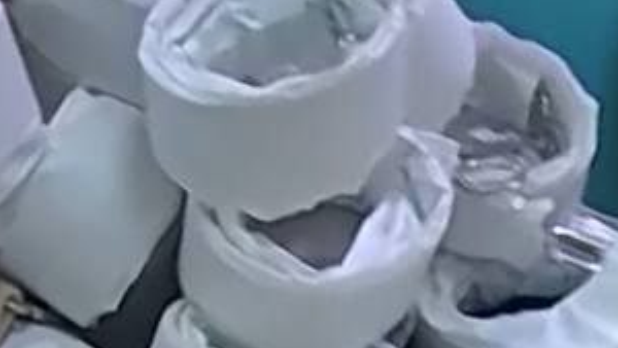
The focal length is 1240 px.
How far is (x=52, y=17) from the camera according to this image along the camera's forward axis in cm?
49.2

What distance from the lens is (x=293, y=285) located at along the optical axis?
0.433m

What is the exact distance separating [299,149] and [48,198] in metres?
0.099

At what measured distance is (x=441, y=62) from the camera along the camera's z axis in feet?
1.725

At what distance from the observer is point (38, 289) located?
0.471 metres

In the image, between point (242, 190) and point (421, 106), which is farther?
point (421, 106)

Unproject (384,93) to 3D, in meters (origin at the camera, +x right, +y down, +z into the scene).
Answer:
(0.026, -0.028, 0.437)

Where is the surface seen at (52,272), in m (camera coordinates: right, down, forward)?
(-0.097, 0.037, 0.468)

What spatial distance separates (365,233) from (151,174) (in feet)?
0.271

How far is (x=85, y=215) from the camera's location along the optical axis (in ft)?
1.512

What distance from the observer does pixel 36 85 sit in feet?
1.541

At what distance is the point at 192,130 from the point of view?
0.437 meters

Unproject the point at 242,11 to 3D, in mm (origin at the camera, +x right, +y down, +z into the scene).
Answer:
(-25, -61, 469)

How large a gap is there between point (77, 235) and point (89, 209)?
0.011 m

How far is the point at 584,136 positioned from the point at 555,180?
3.3 cm

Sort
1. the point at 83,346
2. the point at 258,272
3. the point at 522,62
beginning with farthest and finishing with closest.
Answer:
the point at 522,62 → the point at 83,346 → the point at 258,272

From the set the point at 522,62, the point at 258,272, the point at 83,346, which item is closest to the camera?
the point at 258,272

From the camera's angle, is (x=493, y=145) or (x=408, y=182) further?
(x=493, y=145)

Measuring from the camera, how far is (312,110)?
1.370 feet

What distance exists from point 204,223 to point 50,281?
0.215 feet

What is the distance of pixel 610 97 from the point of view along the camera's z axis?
27.84 inches

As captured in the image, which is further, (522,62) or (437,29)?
(522,62)

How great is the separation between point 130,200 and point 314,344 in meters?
0.088
